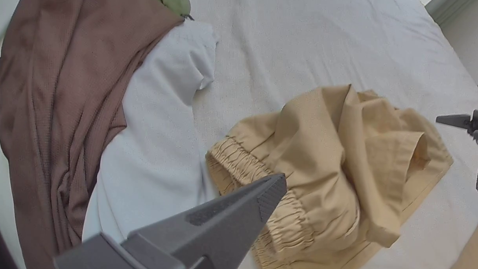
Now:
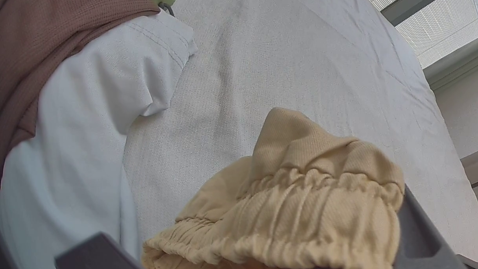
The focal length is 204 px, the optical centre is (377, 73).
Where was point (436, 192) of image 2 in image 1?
[448, 110]
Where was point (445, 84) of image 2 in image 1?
[453, 13]
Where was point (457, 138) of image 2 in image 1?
[470, 63]
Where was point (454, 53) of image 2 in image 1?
out of view
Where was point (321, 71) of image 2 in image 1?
[319, 26]
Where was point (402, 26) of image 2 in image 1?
out of view
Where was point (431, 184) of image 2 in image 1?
[441, 104]
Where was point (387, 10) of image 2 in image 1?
out of view
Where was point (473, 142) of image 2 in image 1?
out of view
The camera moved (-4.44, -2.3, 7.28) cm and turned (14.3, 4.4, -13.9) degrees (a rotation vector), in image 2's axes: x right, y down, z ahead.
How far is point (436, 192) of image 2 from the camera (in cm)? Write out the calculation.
In image 1: (448, 110)
Lens distortion: too large to triangulate
Depth: about 55.2 cm
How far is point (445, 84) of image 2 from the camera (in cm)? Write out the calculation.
In image 1: (453, 13)
Lens distortion: small
Corrected for the turn = (453, 13) rotated by (-14.3, -4.4, 13.9) degrees = (439, 83)
Disparity in x = 439 - 445 = -6 px, too small to triangulate
Depth: about 205.7 cm
